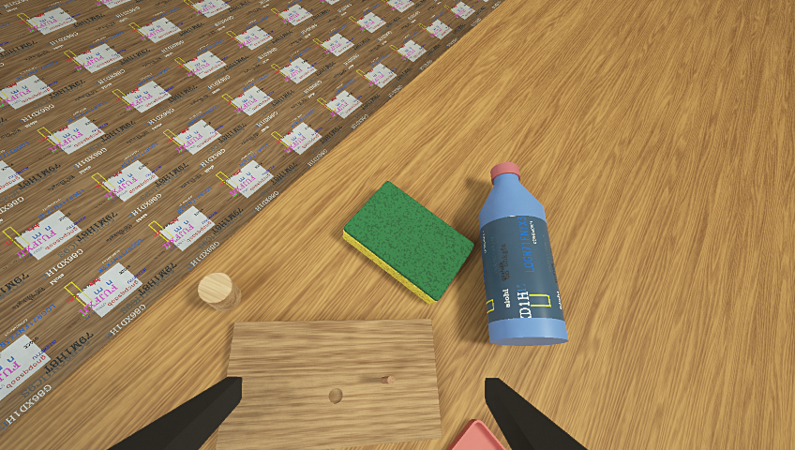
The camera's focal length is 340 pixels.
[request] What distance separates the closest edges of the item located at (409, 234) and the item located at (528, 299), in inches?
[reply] 0.3 inches
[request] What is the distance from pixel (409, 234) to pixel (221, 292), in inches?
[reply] 6.5 inches
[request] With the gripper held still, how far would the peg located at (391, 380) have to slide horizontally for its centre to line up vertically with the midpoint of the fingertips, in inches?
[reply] 1.3 inches
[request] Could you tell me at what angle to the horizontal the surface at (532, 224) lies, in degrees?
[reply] 1 deg
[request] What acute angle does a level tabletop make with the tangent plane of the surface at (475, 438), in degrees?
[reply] 0 deg
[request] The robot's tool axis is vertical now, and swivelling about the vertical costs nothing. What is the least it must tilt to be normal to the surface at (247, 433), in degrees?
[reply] 0 deg
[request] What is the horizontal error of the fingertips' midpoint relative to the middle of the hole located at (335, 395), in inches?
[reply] 0.3 inches
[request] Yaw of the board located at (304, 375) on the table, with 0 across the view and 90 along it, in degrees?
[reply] 3 deg
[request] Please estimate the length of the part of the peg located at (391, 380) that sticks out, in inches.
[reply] 1.3 inches
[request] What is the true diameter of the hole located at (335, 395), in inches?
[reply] 0.4 inches
